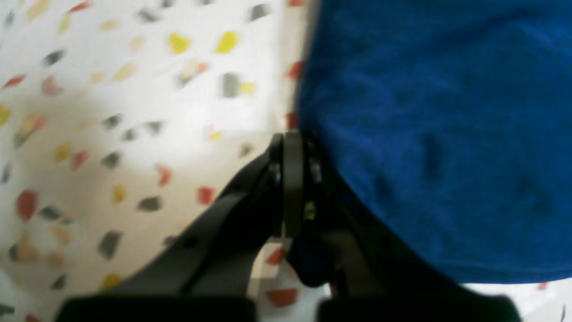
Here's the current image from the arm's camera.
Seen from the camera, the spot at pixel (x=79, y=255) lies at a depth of 109 millimetres.
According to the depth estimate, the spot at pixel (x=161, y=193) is 112 millimetres from the camera.
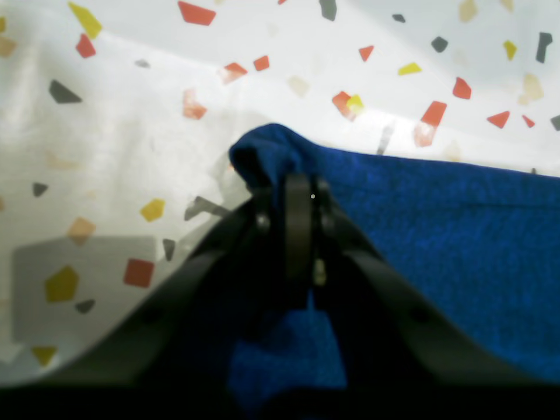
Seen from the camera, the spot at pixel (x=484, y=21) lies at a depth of 130 millimetres.
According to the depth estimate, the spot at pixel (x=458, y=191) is 120 millimetres from the camera.
